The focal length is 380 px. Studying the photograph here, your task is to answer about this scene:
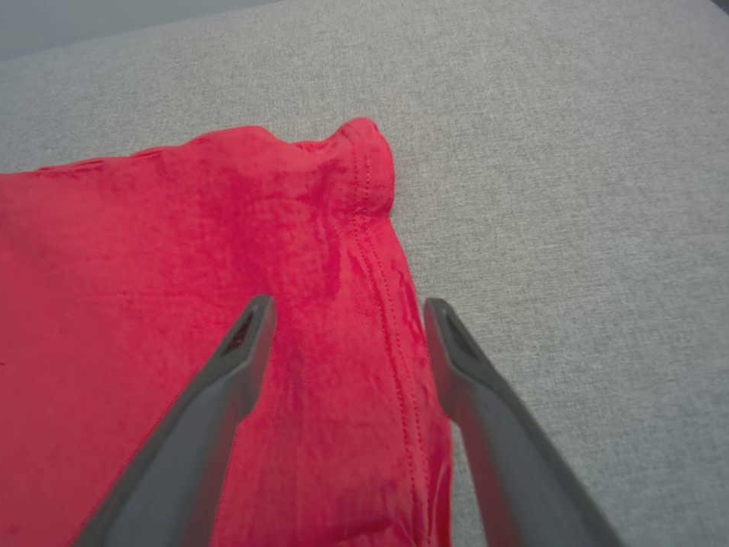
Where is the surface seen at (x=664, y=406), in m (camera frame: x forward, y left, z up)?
(0.141, -0.109, -0.049)

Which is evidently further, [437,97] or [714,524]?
[437,97]

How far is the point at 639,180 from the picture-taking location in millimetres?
183

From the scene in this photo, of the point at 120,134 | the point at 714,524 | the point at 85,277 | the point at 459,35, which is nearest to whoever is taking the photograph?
the point at 714,524

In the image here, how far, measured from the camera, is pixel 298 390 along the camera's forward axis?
14.2 centimetres

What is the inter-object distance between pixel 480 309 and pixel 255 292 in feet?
0.310

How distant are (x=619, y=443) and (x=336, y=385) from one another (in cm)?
10.3

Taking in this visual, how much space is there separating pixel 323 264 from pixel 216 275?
50 mm

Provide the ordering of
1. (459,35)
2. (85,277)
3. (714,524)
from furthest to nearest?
1. (459,35)
2. (85,277)
3. (714,524)

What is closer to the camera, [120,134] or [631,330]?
[631,330]

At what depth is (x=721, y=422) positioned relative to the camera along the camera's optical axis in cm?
13.9

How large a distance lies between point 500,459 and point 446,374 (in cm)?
2.3

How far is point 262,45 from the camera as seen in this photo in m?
0.248

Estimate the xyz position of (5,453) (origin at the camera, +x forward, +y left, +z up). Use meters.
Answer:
(0.138, 0.149, -0.076)

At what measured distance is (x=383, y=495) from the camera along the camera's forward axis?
12.7cm

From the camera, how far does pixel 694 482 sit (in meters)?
0.132

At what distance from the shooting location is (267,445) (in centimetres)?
13.5

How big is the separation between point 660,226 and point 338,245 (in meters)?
0.143

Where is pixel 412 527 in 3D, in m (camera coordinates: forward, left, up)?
(0.123, -0.016, -0.084)

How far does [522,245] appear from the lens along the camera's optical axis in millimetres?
169

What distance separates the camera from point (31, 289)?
163 mm

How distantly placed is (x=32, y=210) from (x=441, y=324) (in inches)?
8.47

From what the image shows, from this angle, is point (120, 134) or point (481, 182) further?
point (120, 134)
